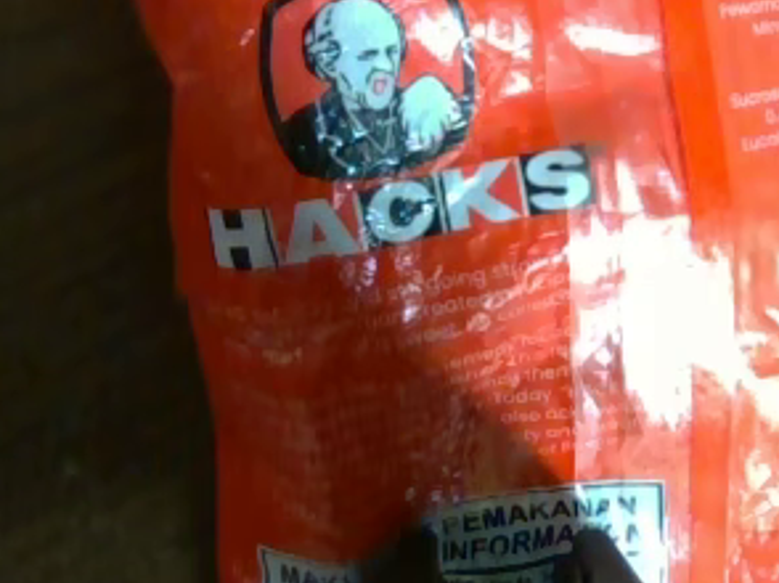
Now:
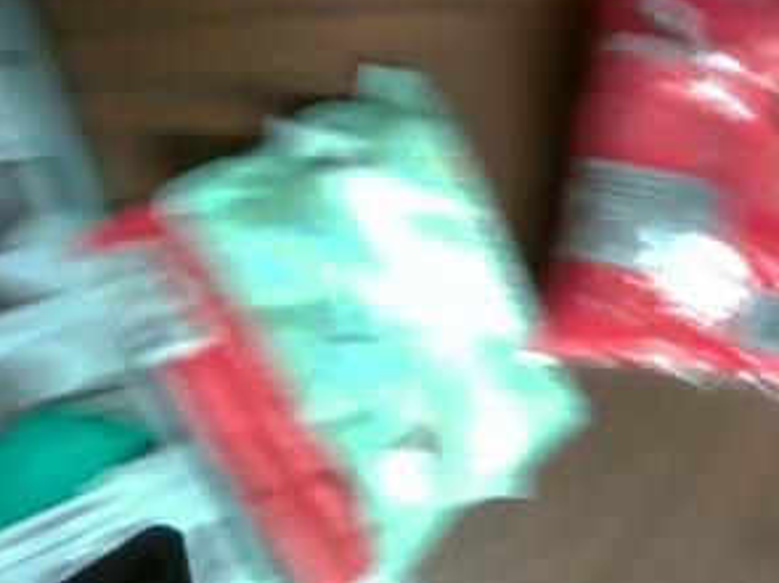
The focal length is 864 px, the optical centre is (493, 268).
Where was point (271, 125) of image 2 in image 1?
out of view
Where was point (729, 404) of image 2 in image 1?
out of view
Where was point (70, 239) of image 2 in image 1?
out of view
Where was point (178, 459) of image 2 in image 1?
out of view
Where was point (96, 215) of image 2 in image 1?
out of view
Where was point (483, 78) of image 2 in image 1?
out of view
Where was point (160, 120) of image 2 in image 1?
out of view
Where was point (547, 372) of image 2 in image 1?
out of view
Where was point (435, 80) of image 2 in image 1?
out of view
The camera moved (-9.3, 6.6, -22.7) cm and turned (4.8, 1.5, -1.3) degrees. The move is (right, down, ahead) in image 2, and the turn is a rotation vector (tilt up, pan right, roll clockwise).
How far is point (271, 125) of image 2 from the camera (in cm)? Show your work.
In image 1: out of view, so can't triangulate
Estimated depth ≈ 25.1 cm
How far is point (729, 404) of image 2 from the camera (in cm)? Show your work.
In image 1: out of view, so can't triangulate
Estimated depth ≈ 34.0 cm
